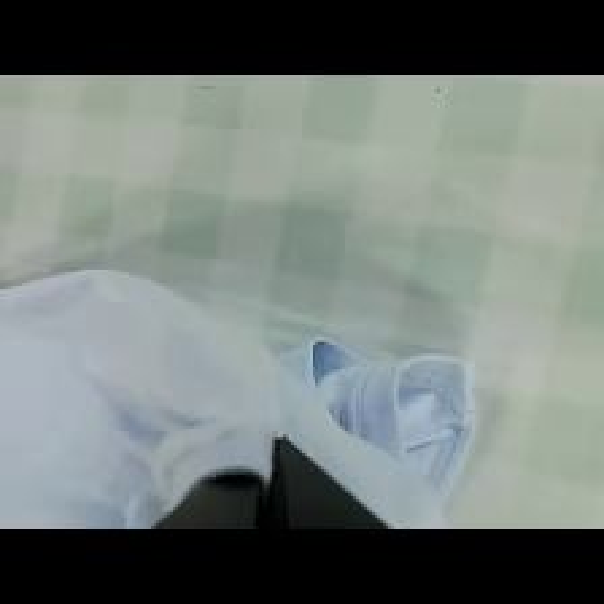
From the lens, the point at (481, 324) is about three hundred thirty-two millimetres away.
In this photo, of the point at (101, 173) and the point at (443, 430), the more distant one is the point at (101, 173).
The segment joining the point at (101, 173) and the point at (265, 260) has a length of one hundred thirty-two millimetres.
The range from the camera to the point at (459, 330) is three hundred thirty-six millimetres.
The estimated depth of the point at (397, 211) from the camera is three hundred forty-six millimetres.
In the real scene, the point at (532, 136) and the point at (443, 430) are separated by one hundred sixty-one millimetres, point to point.
In this image, the depth of the point at (532, 136) is roughly three hundred twenty-two millimetres.
The actual distance between the point at (397, 211) and the point at (481, 324) is close to seventy-eight millimetres.
